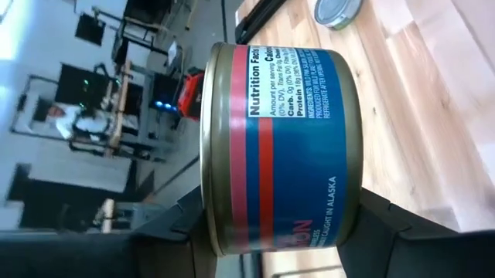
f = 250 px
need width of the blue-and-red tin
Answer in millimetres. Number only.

46

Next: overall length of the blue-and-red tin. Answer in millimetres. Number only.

67

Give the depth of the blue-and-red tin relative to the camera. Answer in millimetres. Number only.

67

